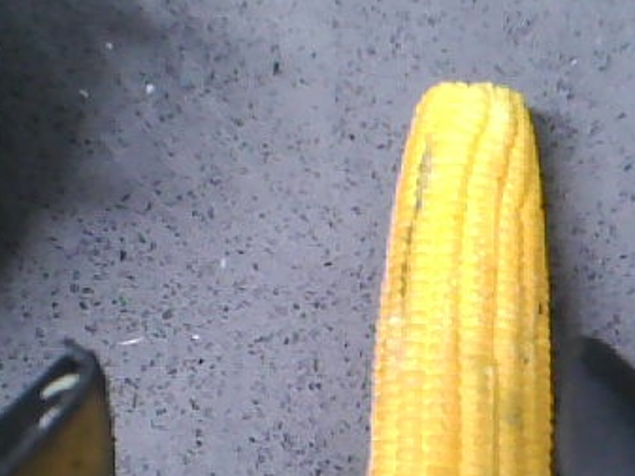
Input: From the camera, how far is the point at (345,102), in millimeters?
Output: Around 333 millimeters
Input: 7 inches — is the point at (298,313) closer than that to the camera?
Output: No
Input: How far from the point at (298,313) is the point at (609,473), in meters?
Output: Around 0.215 meters
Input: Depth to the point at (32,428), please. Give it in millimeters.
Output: Around 96 millimeters
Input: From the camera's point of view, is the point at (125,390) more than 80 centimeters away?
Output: No
